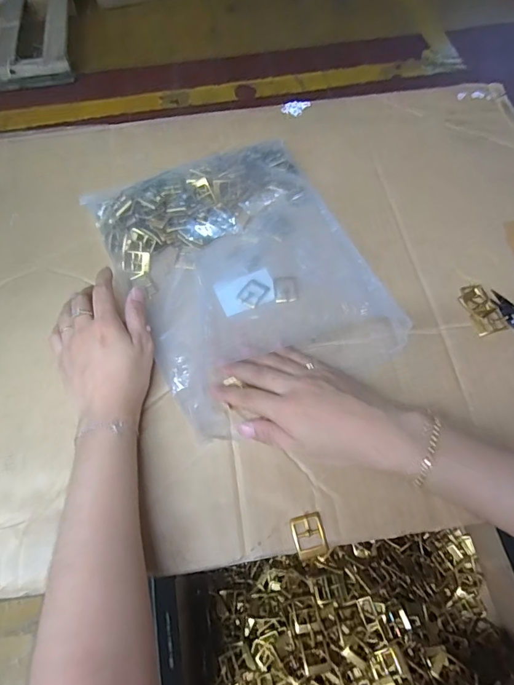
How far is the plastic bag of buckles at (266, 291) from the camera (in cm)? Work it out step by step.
Opposite edges: (102, 192), (229, 439)
Real size ≈ 28.1 cm
Size in the image = √((229 - 102)² + (439 - 192)²) = 278 px
Focal length ≈ 450 px
Distance from the camera = focal length × real size / size in the image = 450 × 28.1 / 278 = 45.5 cm
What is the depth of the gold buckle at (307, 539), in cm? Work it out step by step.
Opposite edges: (303, 515), (315, 558)
Real size ≈ 3.5 cm
Size in the image = √((315 - 303)² + (558 - 515)²) = 45 px
Distance from the camera = focal length × real size / size in the image = 450 × 3.5 / 45 = 35.0 cm
